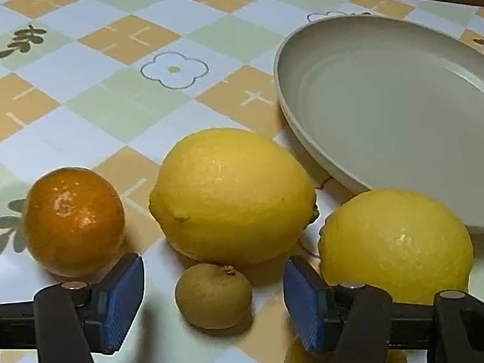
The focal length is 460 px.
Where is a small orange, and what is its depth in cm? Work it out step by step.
Position in the image: (72, 212)
Endpoints: (23, 221), (124, 221)
Size in the image = 124 − 23 = 101 px
True size ≈ 4.0 cm
Depth = focal length × true size ÷ size in the image = 460 × 4.0 ÷ 101 = 18.2 cm
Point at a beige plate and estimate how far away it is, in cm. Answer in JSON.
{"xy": [394, 104], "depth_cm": 28.1}
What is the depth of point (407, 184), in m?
0.23
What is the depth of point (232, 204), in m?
0.17
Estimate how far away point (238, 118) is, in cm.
26.8
